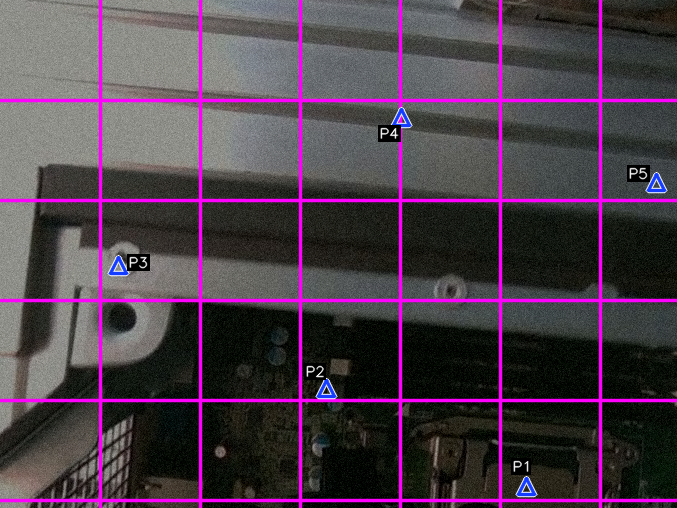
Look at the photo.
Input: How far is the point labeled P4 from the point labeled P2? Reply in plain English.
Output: My estimate is 0.140 meters.
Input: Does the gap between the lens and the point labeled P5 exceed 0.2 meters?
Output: Yes.
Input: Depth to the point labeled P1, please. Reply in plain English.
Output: It's about 0.212 meters away.
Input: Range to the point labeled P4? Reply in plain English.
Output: The camera is 0.257 meters from the point labeled P4.
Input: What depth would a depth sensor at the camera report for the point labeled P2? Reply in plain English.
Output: The depth is 0.218 meters.
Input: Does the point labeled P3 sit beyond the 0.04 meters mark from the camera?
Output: Yes.
